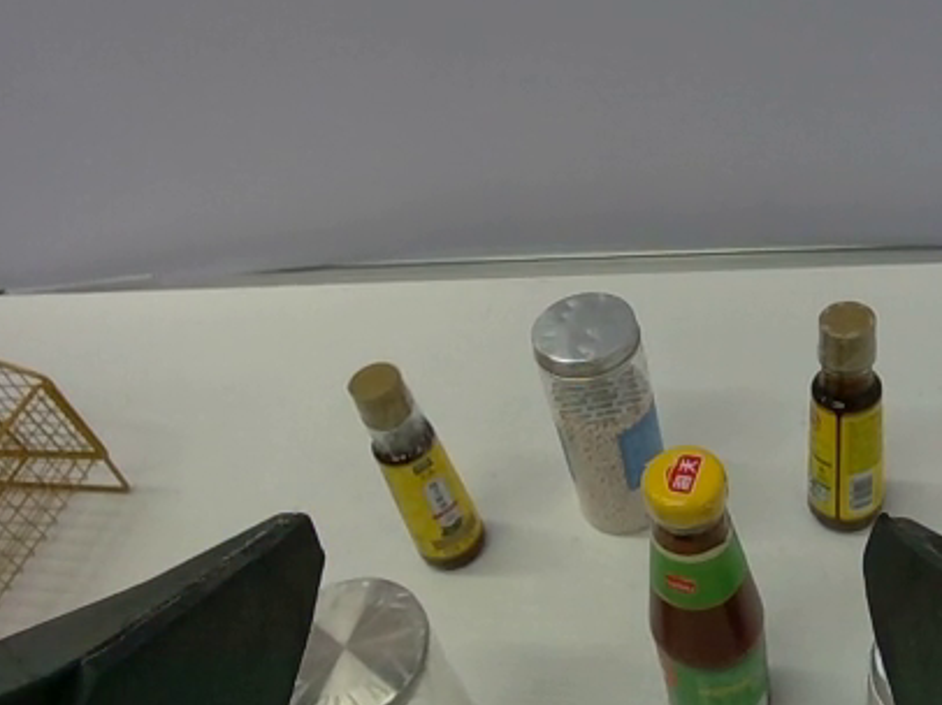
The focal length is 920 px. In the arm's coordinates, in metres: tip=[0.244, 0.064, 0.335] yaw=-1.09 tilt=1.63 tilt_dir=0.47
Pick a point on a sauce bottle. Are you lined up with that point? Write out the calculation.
Sauce bottle: at (704, 599)
Going straight down, the gripper lands: below the image
Error right in the image ≈ 0.007 m
Error up in the image ≈ 0.118 m
Image right, in the arm's axes = (cos(yaw), sin(yaw)) = (cos(-1.09), sin(-1.09)) = (0.462, -0.887)
Image up, in the arm's axes = (-sin(yaw), cos(yaw)) = (0.887, 0.462)
Move = error right × image right + error up × image up = 0.007 × (0.462, -0.887) + 0.118 × (0.887, 0.462) = (0.108, 0.048) m
Target = tip + move = (0.244, 0.064) + (0.108, 0.048) = (0.352, 0.112) m
Distance to move = √(0.108² + 0.048²) = 0.118 m
Lined up (within 0.02 m)? 0.118 ≥ 0.02, so no
